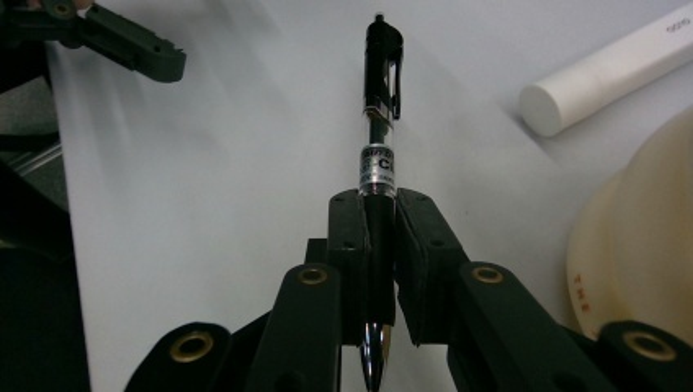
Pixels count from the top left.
1. how far apart the pen at 378,154 and the point at 638,245
(Unit: cm)
6.8 cm
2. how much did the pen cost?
i can't tell its price from a photo.
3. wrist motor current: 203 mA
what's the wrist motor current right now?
the wrist motor current is 203 mA.
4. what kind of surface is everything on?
it's a plain white tabletop.
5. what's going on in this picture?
a dark robot gripper has a black and silver pen between its jaws, with a white cylinder and a rounded cream-coloured object off to the right.
6. camera to the point at 603,69 distance pls
(Unit: cm)
14.6 cm
